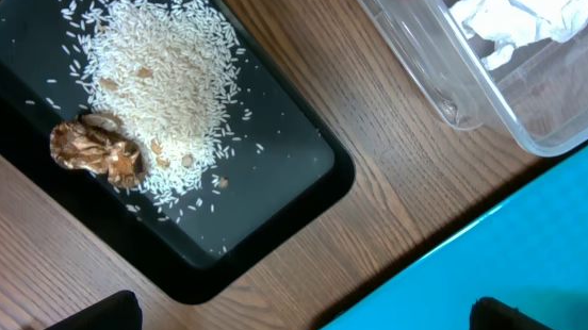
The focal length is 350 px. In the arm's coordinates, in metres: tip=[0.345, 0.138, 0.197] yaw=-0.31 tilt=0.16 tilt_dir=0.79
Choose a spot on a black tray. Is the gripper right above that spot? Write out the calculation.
Black tray: pixel (290, 181)
Spot straight below the gripper: (289, 153)
Error right in the picture ≈ 0.000 m
Error up in the picture ≈ -0.024 m
Picture right, in the arm's axes = (cos(yaw), sin(yaw)) = (cos(-0.31), sin(-0.31)) = (0.952, -0.305)
Picture up, in the arm's axes = (-sin(yaw), cos(yaw)) = (0.305, 0.952)
Move = error right · picture right + error up · picture up = 0.000 · (0.952, -0.305) + (-0.024) · (0.305, 0.952) = (-0.007, -0.023) m
Goal = tip + move = (0.345, 0.138) + (-0.007, -0.023) = (0.338, 0.115) m
Distance to move = √((-0.007)² + (-0.023)²) = 0.024 m
Lined up (within 0.02 m)? 0.024 ≥ 0.02, so no
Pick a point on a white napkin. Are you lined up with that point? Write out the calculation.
White napkin: pixel (512, 20)
Spot straight below the gripper: (289, 153)
Error right in the picture ≈ 0.148 m
Error up in the picture ≈ 0.098 m
Picture right, in the arm's axes = (cos(yaw), sin(yaw)) = (cos(-0.31), sin(-0.31)) = (0.952, -0.305)
Picture up, in the arm's axes = (-sin(yaw), cos(yaw)) = (0.305, 0.952)
Move = error right · picture right + error up · picture up = 0.148 · (0.952, -0.305) + 0.098 · (0.305, 0.952) = (0.171, 0.048) m
Goal = tip + move = (0.345, 0.138) + (0.171, 0.048) = (0.516, 0.186) m
Distance to move = √(0.171² + 0.048²) = 0.178 m
Lined up (within 0.02 m)? 0.178 ≥ 0.02, so no
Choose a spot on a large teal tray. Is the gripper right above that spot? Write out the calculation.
Large teal tray: pixel (548, 254)
Spot straight below the gripper: (289, 153)
Error right in the picture ≈ 0.250 m
Error up in the picture ≈ -0.102 m
Picture right, in the arm's axes = (cos(yaw), sin(yaw)) = (cos(-0.31), sin(-0.31)) = (0.952, -0.305)
Picture up, in the arm's axes = (-sin(yaw), cos(yaw)) = (0.305, 0.952)
Move = error right · picture right + error up · picture up = 0.250 · (0.952, -0.305) + (-0.102) · (0.305, 0.952) = (0.207, -0.173) m
Goal = tip + move = (0.345, 0.138) + (0.207, -0.173) = (0.552, -0.035) m
Distance to move = √(0.207² + (-0.173)²) = 0.270 m
Lined up (within 0.02 m)? 0.270 ≥ 0.02, so no
